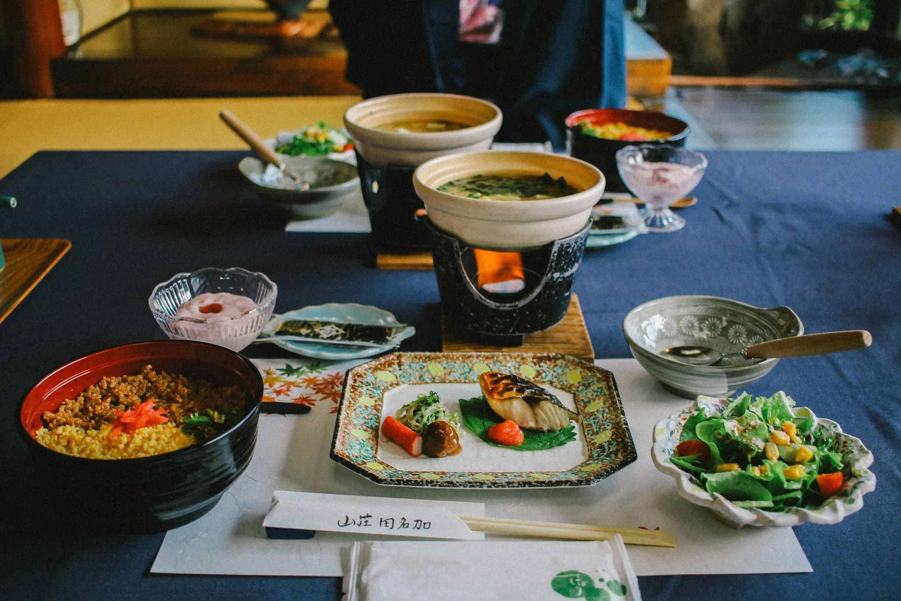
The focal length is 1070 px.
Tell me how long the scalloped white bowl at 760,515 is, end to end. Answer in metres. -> around 0.137 m
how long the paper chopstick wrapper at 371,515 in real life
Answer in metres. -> 0.133 m or so.
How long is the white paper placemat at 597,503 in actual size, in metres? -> About 0.404 m.
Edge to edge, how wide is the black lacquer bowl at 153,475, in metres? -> I'd estimate 0.142 m.
